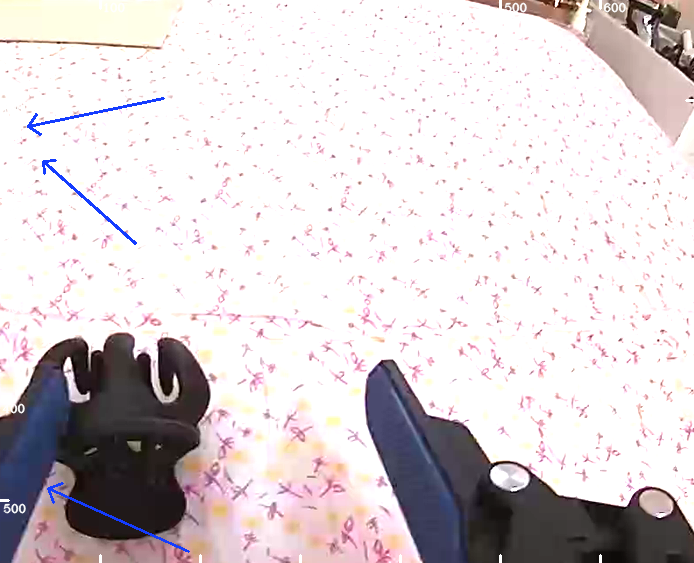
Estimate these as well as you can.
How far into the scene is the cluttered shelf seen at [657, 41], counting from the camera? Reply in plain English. Somewhere near 590 millimeters.
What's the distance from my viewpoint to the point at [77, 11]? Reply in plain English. Estimated at 279 millimeters.
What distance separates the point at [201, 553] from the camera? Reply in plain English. The point at [201, 553] sits about 129 millimeters away.
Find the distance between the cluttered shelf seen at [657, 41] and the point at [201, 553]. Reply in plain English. Looks like 749 millimeters.
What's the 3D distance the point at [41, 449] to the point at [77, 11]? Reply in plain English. About 297 millimeters, straight-line.
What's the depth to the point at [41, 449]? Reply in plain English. I'd say 89 millimeters.
